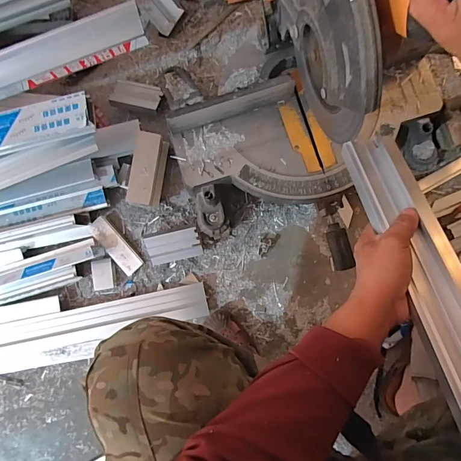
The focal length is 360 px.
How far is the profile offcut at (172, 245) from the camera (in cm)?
73.7
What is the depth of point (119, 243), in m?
0.748
